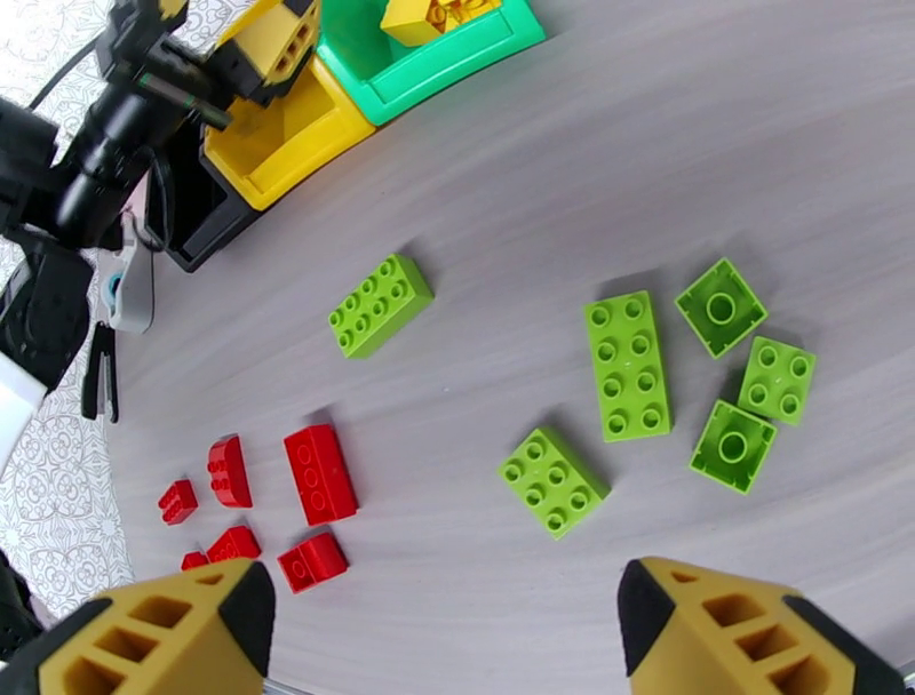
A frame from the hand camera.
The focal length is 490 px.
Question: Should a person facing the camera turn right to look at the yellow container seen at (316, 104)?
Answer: yes

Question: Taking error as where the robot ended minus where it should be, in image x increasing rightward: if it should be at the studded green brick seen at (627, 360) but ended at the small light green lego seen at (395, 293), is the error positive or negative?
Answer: negative

